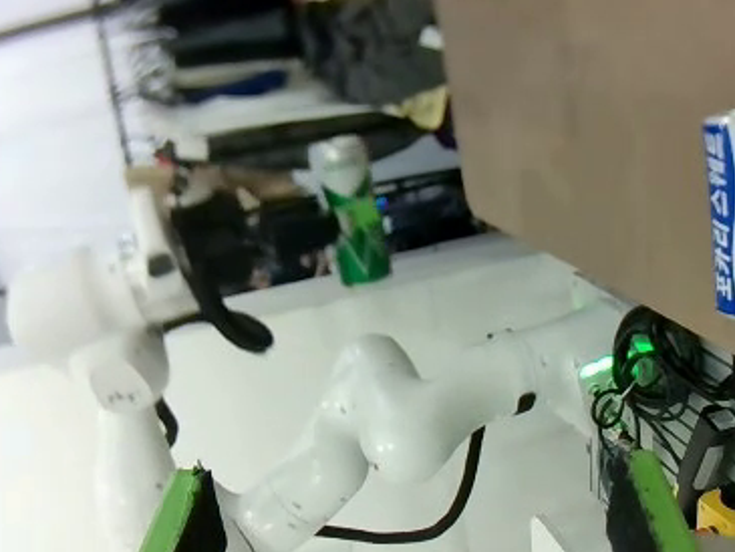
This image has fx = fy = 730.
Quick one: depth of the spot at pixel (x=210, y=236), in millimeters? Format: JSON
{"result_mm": 632}
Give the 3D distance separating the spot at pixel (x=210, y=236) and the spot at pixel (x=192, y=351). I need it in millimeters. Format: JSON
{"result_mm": 1142}
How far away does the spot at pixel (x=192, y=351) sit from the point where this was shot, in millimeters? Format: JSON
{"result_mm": 1718}
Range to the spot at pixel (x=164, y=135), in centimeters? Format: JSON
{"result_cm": 176.2}
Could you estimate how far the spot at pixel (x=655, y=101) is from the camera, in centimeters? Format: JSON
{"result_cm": 55.3}
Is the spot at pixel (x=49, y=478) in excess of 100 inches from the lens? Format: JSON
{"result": false}
